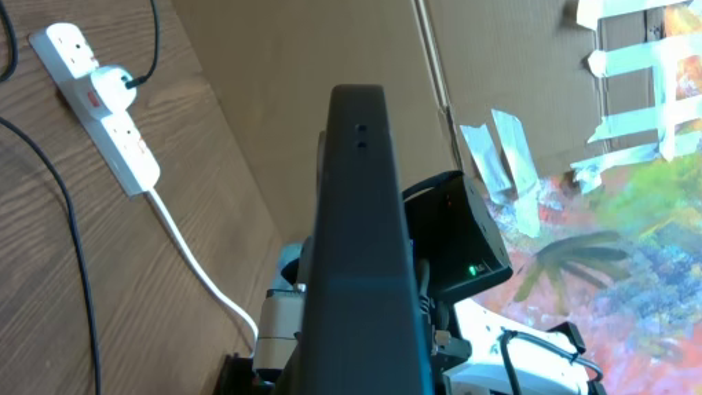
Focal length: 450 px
[INFO] greater camera distance (point (164, 335), point (298, 22)): point (298, 22)
[INFO] distance from camera to point (95, 201) (inches): 19.8
[INFO] point (661, 318) depth (from camera) (inches): 45.8
[INFO] point (544, 208) distance to camera (inches): 39.9
[INFO] estimated depth of point (642, 325) (inches): 46.3
[INFO] distance from point (544, 208) to point (661, 318) (inches): 19.8
[INFO] straight-line distance point (95, 201) to point (164, 335) (inches): 7.2
